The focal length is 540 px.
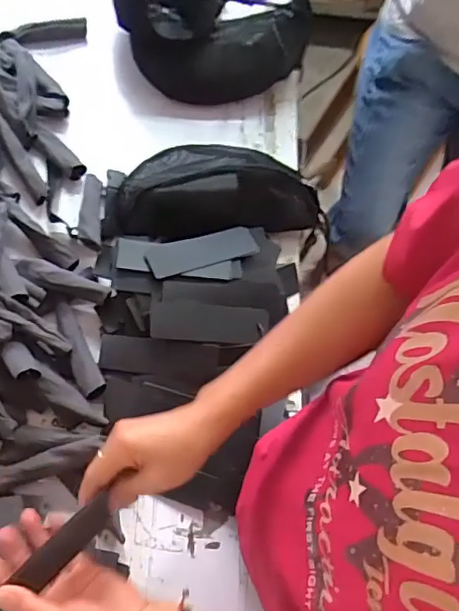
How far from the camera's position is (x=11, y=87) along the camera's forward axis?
845 millimetres

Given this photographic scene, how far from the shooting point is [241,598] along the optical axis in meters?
0.613

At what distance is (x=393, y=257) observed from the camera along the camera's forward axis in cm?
46.9

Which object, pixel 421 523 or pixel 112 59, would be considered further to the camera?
pixel 112 59

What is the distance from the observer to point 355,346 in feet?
1.546

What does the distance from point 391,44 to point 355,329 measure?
0.835 metres

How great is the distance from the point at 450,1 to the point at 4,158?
73.9 centimetres

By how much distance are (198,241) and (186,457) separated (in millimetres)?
369

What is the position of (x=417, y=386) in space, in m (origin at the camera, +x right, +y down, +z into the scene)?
(0.100, 0.047, 0.314)

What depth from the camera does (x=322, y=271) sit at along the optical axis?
1.263 meters

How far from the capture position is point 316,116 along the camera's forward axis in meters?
1.441

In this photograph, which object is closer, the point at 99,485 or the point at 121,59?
the point at 99,485

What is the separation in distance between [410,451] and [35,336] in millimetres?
486

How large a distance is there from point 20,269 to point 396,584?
0.595 m

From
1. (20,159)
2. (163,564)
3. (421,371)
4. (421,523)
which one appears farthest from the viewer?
(20,159)

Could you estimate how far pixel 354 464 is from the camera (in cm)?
34.4

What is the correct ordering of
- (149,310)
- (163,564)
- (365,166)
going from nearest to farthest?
1. (163,564)
2. (149,310)
3. (365,166)

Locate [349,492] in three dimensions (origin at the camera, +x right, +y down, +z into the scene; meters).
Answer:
(0.072, 0.118, 0.337)

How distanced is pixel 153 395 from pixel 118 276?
164 millimetres

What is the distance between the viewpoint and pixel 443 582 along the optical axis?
25.8 cm

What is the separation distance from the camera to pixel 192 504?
0.647 m

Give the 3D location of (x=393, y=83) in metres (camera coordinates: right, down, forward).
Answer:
(0.288, -0.399, 1.157)
